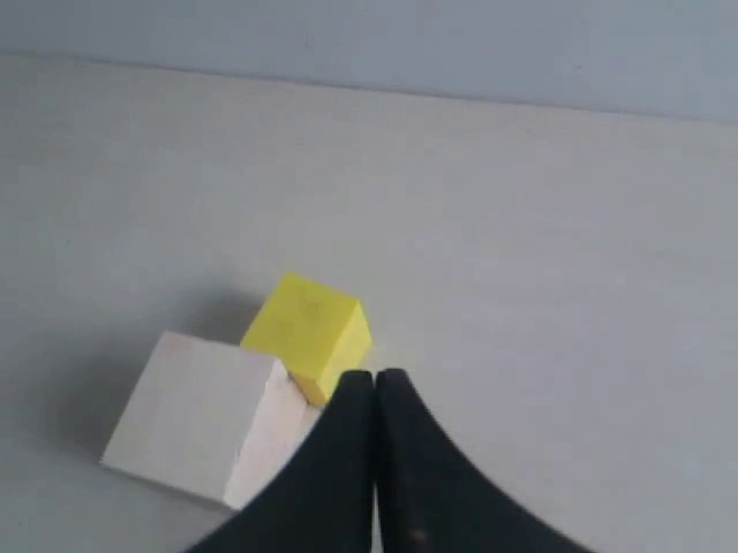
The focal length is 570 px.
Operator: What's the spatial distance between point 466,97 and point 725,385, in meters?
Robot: ~0.323 m.
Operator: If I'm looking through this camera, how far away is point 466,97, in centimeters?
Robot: ~54.4 cm.
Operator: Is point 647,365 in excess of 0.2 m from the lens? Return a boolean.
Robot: True
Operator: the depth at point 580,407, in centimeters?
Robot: ~37.3 cm.
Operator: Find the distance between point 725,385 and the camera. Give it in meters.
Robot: ~0.368 m.
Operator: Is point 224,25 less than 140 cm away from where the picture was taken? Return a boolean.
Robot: True
